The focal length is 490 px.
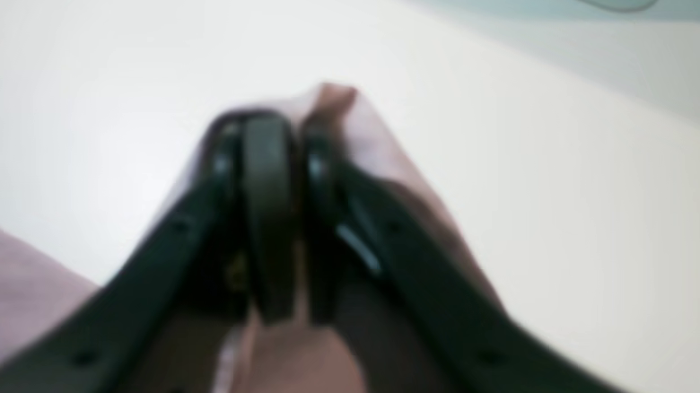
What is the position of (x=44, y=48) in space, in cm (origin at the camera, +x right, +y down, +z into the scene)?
(-19.7, -9.5, 29.4)

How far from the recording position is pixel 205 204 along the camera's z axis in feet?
0.288

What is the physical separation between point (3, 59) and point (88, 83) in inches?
2.37

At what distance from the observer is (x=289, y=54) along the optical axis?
1.026ft

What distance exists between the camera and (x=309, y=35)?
1.053 feet

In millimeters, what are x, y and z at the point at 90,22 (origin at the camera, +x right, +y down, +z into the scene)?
(-172, -115, 306)

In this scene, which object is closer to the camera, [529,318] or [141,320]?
[141,320]

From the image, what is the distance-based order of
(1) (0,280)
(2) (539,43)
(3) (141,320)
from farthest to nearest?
(2) (539,43), (1) (0,280), (3) (141,320)

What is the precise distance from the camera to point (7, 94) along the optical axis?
0.278 m

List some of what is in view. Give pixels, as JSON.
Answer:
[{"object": "t-shirt", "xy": [345, 127]}]

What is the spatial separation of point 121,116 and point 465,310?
0.269 meters

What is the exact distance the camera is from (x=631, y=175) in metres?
0.306

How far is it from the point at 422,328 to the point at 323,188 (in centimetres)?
3.8

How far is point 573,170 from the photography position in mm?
303

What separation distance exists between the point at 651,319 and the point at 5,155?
0.362m

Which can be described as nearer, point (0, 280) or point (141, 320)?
point (141, 320)

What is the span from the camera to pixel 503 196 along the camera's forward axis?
290mm

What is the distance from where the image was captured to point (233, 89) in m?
0.297
